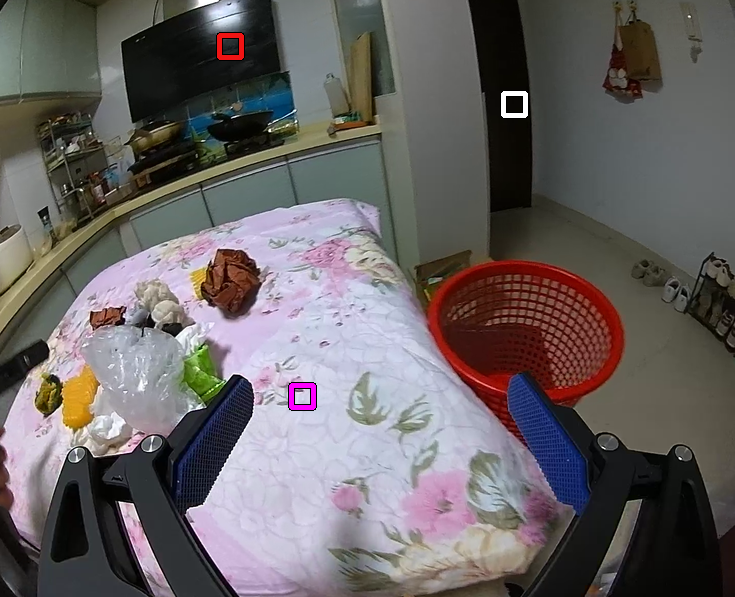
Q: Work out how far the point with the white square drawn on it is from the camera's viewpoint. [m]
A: 1.756 m
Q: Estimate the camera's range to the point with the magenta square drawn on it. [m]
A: 0.226 m
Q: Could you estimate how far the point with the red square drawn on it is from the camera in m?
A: 1.082 m
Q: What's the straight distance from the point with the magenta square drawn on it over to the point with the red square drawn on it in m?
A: 1.698 m
